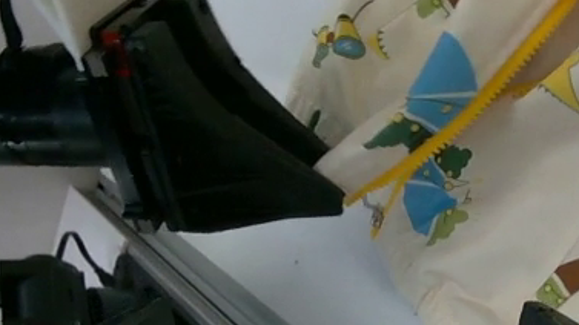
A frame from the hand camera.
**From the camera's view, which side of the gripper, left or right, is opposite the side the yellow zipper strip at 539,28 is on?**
Left.

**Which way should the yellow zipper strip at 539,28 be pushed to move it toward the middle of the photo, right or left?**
Left.

